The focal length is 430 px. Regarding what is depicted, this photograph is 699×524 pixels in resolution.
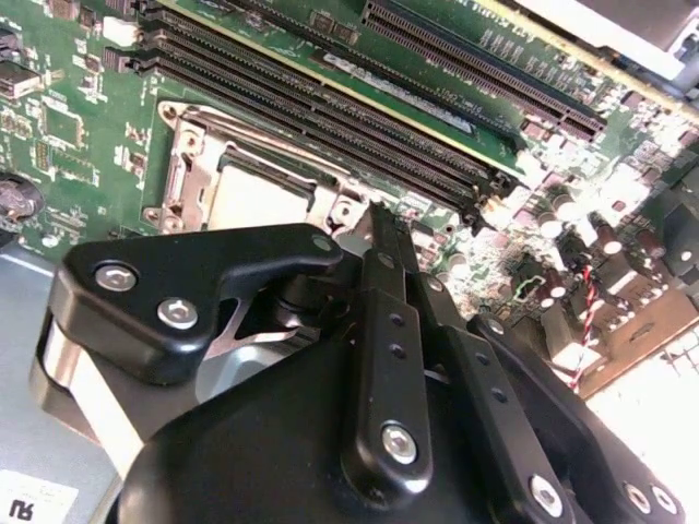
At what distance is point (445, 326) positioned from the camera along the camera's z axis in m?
0.10

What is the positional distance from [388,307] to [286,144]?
0.10 m

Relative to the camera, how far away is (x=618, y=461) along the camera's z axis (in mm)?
86

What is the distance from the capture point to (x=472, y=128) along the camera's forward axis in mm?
148

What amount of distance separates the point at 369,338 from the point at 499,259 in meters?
0.13

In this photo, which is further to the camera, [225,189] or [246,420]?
[225,189]

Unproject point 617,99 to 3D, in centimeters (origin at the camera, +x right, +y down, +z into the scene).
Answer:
(9.3, -5.5, 14.8)

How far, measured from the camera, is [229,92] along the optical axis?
0.526ft

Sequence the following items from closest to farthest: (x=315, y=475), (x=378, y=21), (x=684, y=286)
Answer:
(x=315, y=475) < (x=378, y=21) < (x=684, y=286)

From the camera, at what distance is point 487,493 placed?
0.07 metres

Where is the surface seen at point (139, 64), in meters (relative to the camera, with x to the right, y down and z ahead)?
(-0.073, -0.068, 0.150)

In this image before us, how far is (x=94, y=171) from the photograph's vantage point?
0.653ft

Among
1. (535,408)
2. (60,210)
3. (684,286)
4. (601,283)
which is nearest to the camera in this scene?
(535,408)

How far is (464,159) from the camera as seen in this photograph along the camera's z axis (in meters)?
0.16

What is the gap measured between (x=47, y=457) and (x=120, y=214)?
11.1 cm

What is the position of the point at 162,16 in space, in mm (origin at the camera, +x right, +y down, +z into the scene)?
(-65, -85, 149)

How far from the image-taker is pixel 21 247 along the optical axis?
237 mm

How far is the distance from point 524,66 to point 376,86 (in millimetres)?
53

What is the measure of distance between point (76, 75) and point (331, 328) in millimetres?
153

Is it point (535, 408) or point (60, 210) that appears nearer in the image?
point (535, 408)

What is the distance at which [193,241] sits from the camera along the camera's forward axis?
3.52 inches

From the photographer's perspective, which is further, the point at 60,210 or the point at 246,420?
the point at 60,210

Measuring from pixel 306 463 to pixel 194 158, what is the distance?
14.8 cm
